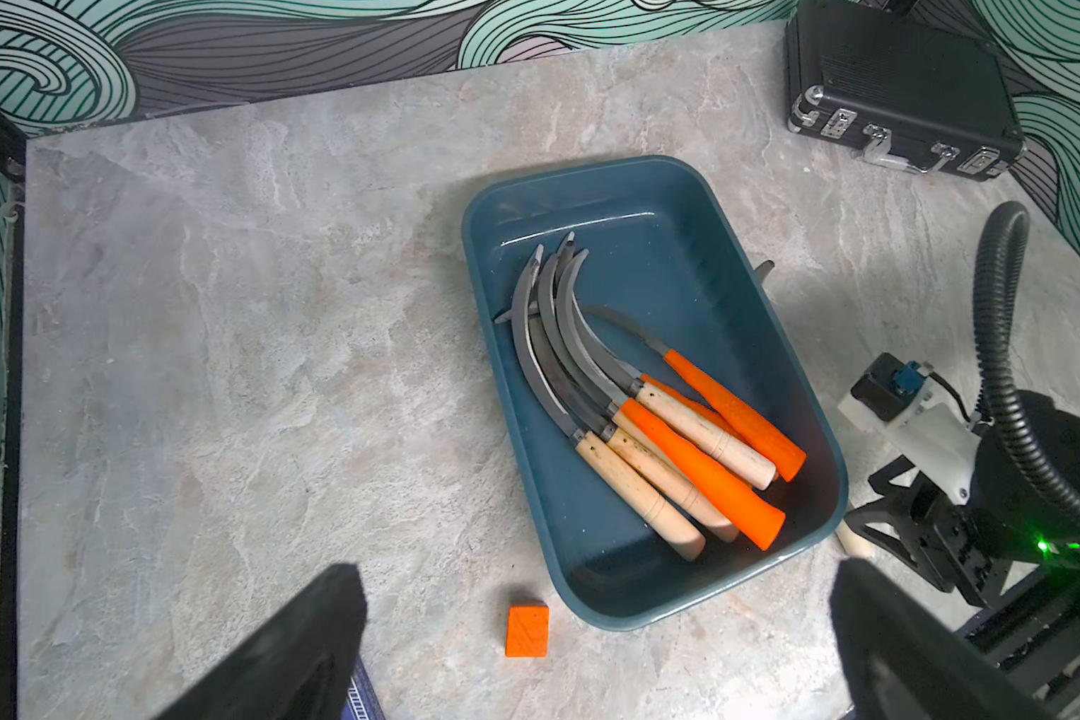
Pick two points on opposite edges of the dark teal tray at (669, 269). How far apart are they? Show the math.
Actual span ~ 35.4 cm
Edge pixels: (589, 165), (719, 592)
Span in the image = sqrt((719 - 589)**2 + (592 - 165)**2) = 446 px
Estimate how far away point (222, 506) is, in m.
0.361
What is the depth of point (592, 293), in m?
0.479
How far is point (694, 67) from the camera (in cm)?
64.3
